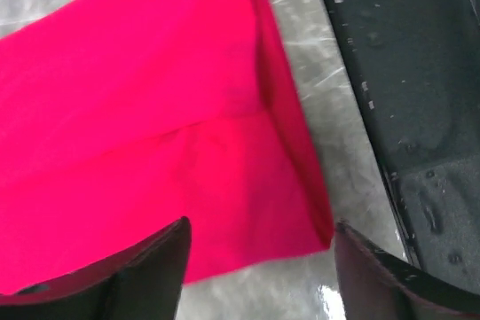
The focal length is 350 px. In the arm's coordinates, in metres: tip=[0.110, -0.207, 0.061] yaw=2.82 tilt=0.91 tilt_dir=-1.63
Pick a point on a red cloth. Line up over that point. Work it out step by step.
Red cloth: pixel (147, 111)
Going straight down, the gripper lands at: (293, 219)
Offset right in the image ≈ -0.096 m
Offset up in the image ≈ 0.065 m
Image right, in the arm's axes = (cos(yaw), sin(yaw)) = (cos(2.82), sin(2.82)) = (-0.949, 0.316)
Image up, in the arm's axes = (-sin(yaw), cos(yaw)) = (-0.316, -0.949)
Move = offset right * image right + offset up * image up = -0.096 * (-0.949, 0.316) + 0.065 * (-0.316, -0.949) = (0.071, -0.092) m
New position = tip + move = (0.110, -0.207) + (0.071, -0.092) = (0.181, -0.299) m
Distance to move = sqrt(0.071^2 + (-0.092)^2) = 0.116 m
Already lined up (within 0.02 m)? 0.116 >= 0.02, so no
